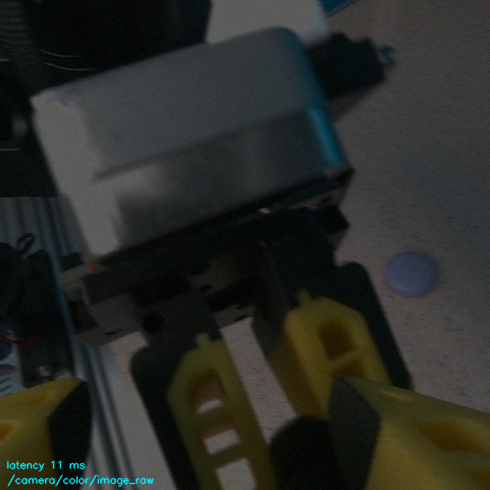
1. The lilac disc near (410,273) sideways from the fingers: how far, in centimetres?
Compared with the fingertips, the lilac disc near (410,273) sits off to the side by 21.0 cm to the right.
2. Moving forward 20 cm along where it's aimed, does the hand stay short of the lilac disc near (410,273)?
yes
